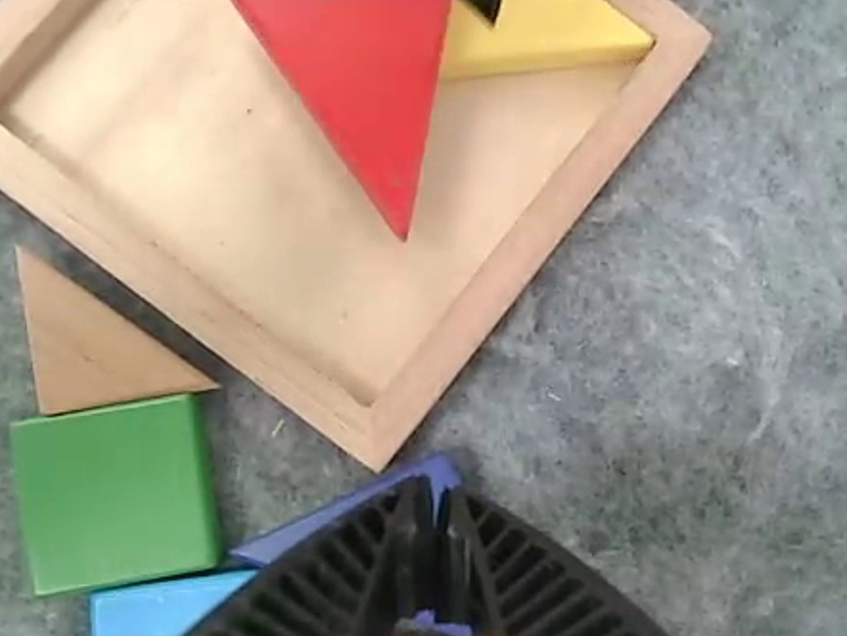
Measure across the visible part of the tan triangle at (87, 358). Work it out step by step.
Actual span ≈ 2.5 cm
Opposite edges: (48, 414), (118, 315)
Span in pixels = sqrt((118 - 48)^2 + (414 - 315)^2) = 121 px
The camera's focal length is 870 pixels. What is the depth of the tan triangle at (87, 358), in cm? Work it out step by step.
Distance = focal length * actual span / span in pixels = 870 * 2.5 / 121 = 18.0 cm
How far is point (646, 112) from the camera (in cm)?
20.1
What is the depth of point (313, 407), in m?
0.185
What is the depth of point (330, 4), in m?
0.176
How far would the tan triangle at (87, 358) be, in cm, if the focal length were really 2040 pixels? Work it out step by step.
Distance = focal length * actual span / span in pixels = 2040 * 2.5 / 121 = 42.1 cm
